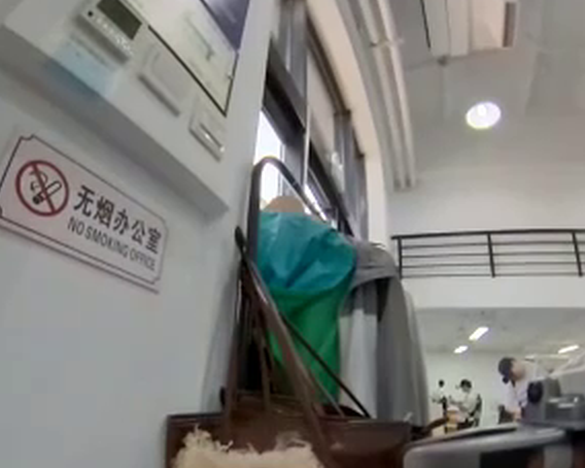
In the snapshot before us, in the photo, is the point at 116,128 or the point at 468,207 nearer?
the point at 116,128

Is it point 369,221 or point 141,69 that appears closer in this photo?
point 141,69

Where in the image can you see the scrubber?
(233, 458)

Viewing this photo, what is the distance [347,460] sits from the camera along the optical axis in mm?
309

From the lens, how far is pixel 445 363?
5.110 m

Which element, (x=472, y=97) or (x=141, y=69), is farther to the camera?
(x=472, y=97)

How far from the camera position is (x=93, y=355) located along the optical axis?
29.3 centimetres

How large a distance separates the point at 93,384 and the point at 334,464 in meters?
0.311

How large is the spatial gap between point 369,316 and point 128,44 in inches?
24.68

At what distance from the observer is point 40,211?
0.272 metres

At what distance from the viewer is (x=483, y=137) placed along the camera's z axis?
5.370 metres

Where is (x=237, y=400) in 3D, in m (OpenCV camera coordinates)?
(-0.079, 0.256, 0.426)

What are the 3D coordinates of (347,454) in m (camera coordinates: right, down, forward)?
(0.077, 0.258, 0.314)

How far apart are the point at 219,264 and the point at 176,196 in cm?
13.7

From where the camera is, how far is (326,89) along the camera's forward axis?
3996mm

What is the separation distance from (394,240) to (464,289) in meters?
1.408

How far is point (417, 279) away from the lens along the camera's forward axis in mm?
5058

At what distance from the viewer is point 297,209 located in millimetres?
768
